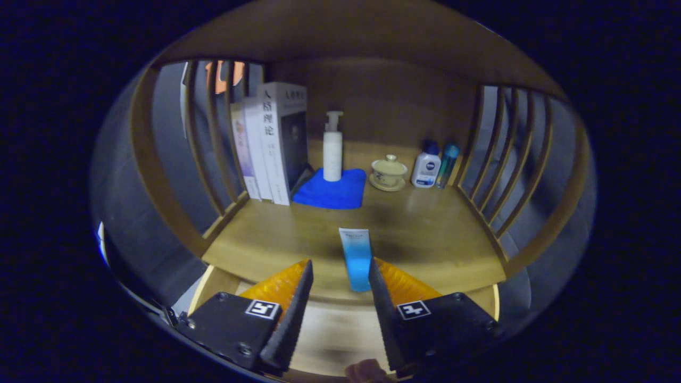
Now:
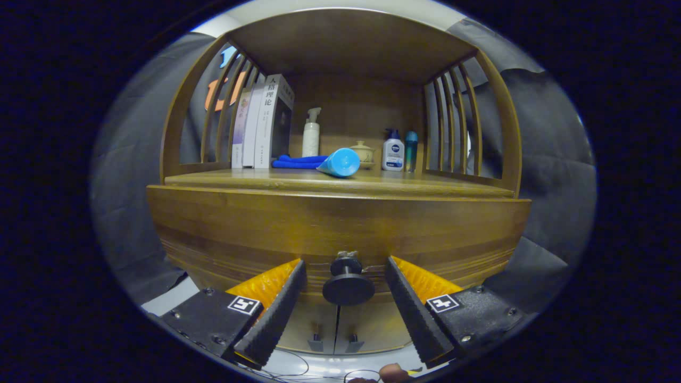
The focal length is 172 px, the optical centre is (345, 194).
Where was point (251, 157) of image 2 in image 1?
[268, 194]
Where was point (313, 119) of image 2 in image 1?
[333, 126]
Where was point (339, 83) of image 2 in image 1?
[366, 70]
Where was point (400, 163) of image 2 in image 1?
[432, 180]
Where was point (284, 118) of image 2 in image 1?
[297, 132]
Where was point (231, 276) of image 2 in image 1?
hidden
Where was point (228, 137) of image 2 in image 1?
[235, 171]
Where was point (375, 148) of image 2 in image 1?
[408, 159]
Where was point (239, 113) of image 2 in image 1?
[237, 140]
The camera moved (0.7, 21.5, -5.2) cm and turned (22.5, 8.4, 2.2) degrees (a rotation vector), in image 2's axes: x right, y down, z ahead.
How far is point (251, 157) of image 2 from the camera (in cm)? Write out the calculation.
Same point in image 1: (268, 194)
Lens distortion: too large to triangulate
Depth by eye ~ 32.8 cm
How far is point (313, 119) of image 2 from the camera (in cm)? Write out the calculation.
Same point in image 1: (333, 126)
Lens distortion: too large to triangulate
Depth by eye ~ 42.7 cm
